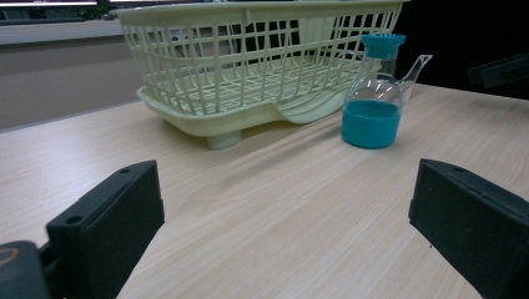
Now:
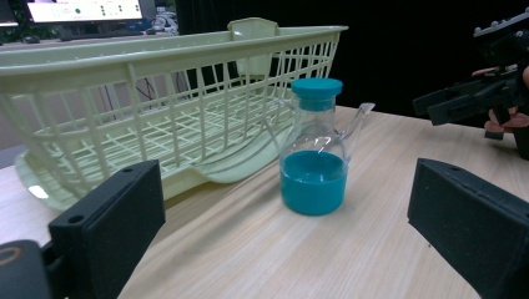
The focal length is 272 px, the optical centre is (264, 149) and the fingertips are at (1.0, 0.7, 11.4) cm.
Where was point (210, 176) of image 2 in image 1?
[284, 114]
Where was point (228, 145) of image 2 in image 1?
[298, 94]
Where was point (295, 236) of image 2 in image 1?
[353, 159]
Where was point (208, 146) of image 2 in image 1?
[285, 89]
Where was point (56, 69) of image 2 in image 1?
[206, 7]
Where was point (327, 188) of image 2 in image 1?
[383, 124]
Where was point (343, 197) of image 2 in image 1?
[395, 137]
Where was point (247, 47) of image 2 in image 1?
[325, 8]
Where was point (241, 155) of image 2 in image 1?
[305, 107]
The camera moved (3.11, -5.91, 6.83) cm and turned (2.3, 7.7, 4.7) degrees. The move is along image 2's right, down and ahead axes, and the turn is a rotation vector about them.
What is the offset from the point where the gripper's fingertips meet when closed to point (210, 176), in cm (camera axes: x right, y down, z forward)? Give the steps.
In image 1: (284, 114)
Lens distortion: small
Corrected for the turn = (284, 114) rotated by (-2.3, -7.7, -4.7) degrees = (245, 125)
Shift in y = 125 − 176 = -51 px
Pixels from centre = 125 − 149 = -24 px
Depth = (focal length × move down − pixels from centre × move ahead) ÷ shift = (272 × (-5.91) − (-24) × 6.83) ÷ (-51) = (-1607.52 − (-163.92)) ÷ (-51) = -1443.6 ÷ (-51) = 28.3 cm
Right of the camera = (x − centre x) × depth ÷ focal length = (210 − 264) × 28.3 ÷ 272 = -5.6 cm
Down from the camera = (y − centre y) × depth ÷ focal length = (176 − 149) × 28.3 ÷ 272 = 2.8 cm
Offset = (right, down, depth) − fingertips = (-5.6, 2.8, 28.3) − (1.0, 0.7, 11.4) = (-6.6, 2.1, 16.9) cm
If I closed now, would that point be between the fingertips? no
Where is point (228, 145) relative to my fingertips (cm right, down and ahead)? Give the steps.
In image 1: (298, 94)
Lens distortion: small
Corrected for the turn = (298, 94) rotated by (-2.3, -7.7, -4.7) degrees = (257, 105)
Shift in y = 105 − 145 = -40 px
Pixels from centre = 105 − 149 = -44 px
Depth = (focal length × move down − pixels from centre × move ahead) ÷ shift = (272 × (-5.91) − (-44) × 6.83) ÷ (-40) = (-1607.52 − (-300.52)) ÷ (-40) = -1307 ÷ (-40) = 32.7 cm
Right of the camera = (x − centre x) × depth ÷ focal length = (228 − 264) × 32.7 ÷ 272 = -4.3 cm
Down from the camera = (y − centre y) × depth ÷ focal length = (145 − 149) × 32.7 ÷ 272 = -0.5 cm
Offset = (right, down, depth) − fingertips = (-4.3, -0.5, 32.7) − (1.0, 0.7, 11.4) = (-5.3, -1.2, 21.3) cm
If I closed now, would that point be between the fingertips? no
